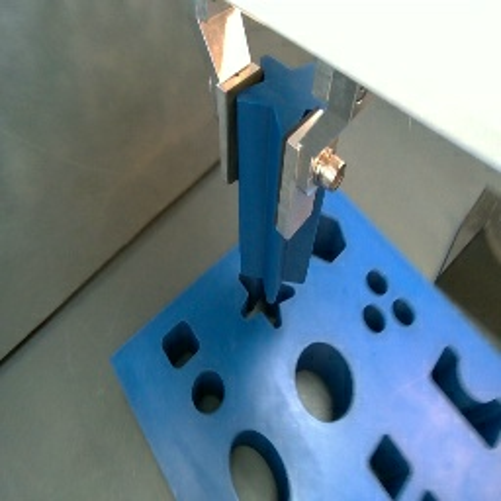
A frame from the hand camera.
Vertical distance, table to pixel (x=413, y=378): 4.9cm
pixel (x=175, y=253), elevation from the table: 0.0cm
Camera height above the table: 26.3cm
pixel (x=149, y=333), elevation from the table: 4.9cm
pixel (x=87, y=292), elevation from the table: 0.0cm
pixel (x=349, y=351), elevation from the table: 4.9cm
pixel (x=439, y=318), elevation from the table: 4.9cm
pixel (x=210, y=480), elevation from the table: 4.9cm
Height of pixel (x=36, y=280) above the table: 2.6cm
